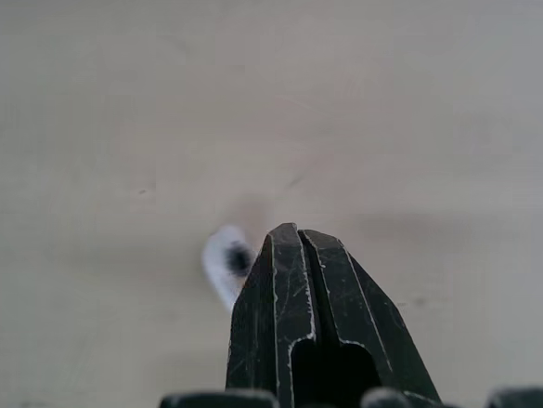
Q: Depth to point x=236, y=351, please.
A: 6.1 centimeters or so.
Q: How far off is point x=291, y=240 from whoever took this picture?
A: I'd estimate 8.3 centimeters.
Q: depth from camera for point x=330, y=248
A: Its depth is about 7.8 centimeters.
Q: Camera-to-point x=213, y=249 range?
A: About 11.1 centimeters.
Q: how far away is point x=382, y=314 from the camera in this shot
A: The depth is 6.5 centimeters.
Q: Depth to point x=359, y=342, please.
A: Estimated at 5.9 centimeters.
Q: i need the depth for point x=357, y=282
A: Maybe 7.0 centimeters.
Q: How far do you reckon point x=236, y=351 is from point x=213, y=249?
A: Somewhere around 5.2 centimeters.
